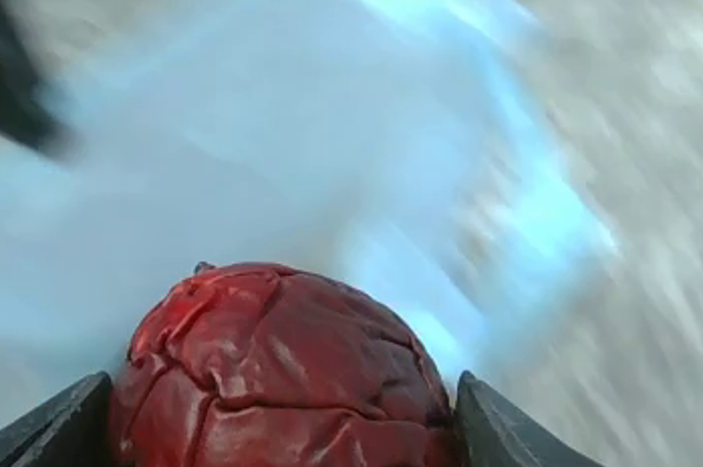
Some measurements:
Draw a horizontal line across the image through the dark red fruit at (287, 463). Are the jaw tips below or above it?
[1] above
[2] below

1

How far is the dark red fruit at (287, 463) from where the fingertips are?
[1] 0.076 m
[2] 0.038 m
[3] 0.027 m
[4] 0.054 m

2

